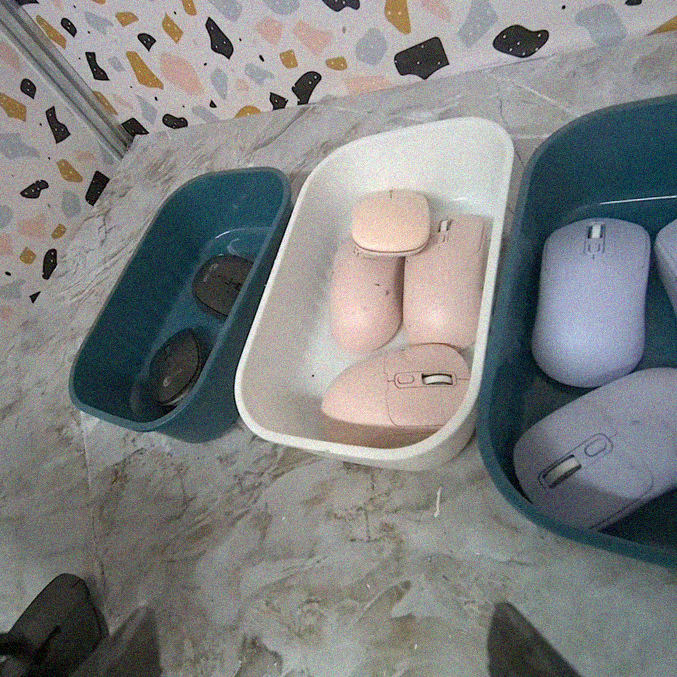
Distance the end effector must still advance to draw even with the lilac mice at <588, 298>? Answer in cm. 18.2 cm
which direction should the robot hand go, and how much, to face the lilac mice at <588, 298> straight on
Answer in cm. Right: 14.9 cm, then up: 1.7 cm
